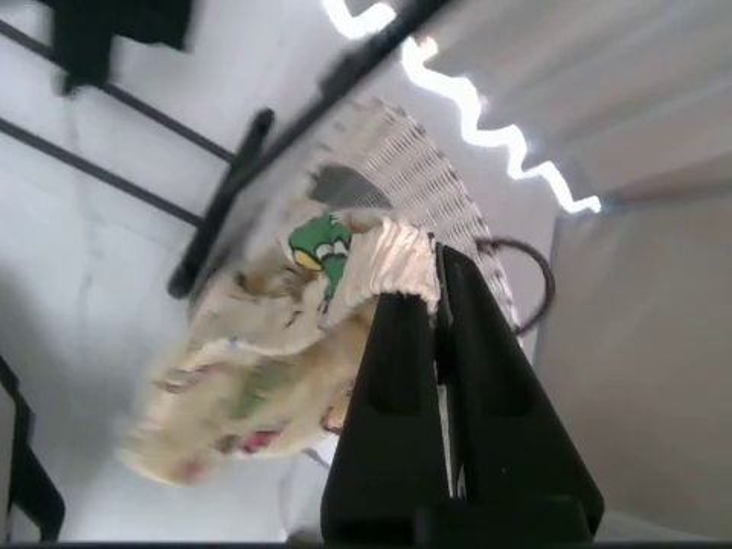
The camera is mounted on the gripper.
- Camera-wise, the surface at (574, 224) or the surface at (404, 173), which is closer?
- the surface at (404, 173)
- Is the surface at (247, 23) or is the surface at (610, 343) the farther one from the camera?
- the surface at (610, 343)
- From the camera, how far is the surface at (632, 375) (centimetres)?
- approximately 114.2 centimetres
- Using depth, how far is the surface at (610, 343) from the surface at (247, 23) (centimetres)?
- approximately 111.8 centimetres
